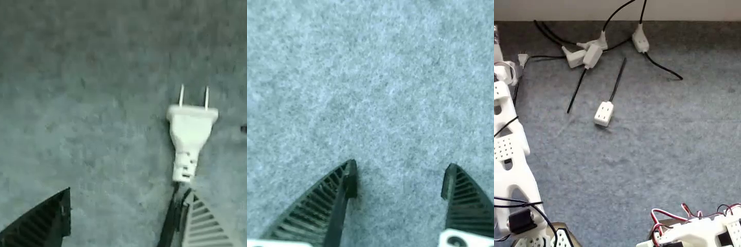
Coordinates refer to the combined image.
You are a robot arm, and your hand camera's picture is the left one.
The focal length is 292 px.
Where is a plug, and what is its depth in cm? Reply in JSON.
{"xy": [192, 133], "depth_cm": 14.7}
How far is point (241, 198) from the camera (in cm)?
14.1
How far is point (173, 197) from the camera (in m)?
0.146
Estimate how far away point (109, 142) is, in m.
0.161
